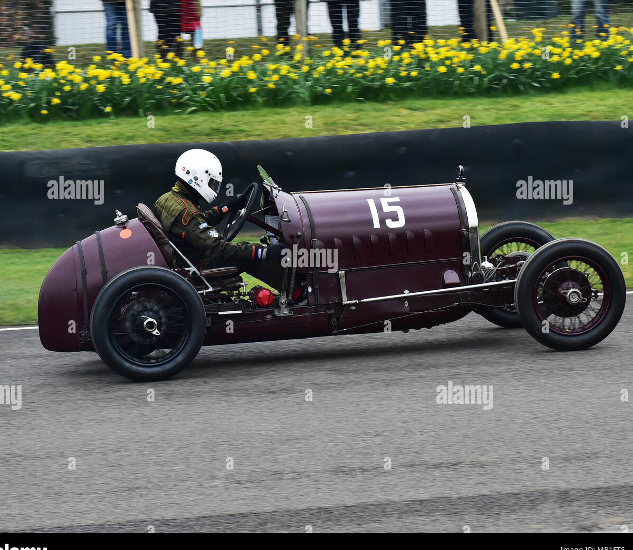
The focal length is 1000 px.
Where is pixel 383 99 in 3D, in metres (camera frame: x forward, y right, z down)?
(12.13, 0.81, -2.13)

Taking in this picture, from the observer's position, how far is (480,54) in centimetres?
1264

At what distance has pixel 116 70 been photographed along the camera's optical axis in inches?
484

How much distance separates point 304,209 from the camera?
264 inches

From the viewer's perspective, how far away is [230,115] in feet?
38.7

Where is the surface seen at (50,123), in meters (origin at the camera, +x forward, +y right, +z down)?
(11.77, -3.12, -1.78)

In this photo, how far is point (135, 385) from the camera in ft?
20.8

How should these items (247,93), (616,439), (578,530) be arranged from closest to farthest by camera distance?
(578,530) < (616,439) < (247,93)

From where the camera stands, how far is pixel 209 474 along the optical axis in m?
4.62

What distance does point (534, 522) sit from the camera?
12.8 feet

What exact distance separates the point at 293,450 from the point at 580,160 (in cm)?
643

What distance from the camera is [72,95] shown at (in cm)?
1191

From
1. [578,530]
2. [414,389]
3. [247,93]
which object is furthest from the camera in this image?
[247,93]

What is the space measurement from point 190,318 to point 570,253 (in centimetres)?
250

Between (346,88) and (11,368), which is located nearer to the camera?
(11,368)

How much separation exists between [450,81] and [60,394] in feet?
24.6

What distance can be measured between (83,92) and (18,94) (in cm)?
75

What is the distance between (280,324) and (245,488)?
7.37 ft

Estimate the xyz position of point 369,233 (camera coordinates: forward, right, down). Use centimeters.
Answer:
(670, 35, -28)

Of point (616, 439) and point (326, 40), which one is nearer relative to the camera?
point (616, 439)

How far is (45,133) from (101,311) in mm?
5932

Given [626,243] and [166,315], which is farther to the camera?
[626,243]

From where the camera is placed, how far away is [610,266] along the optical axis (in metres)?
6.57
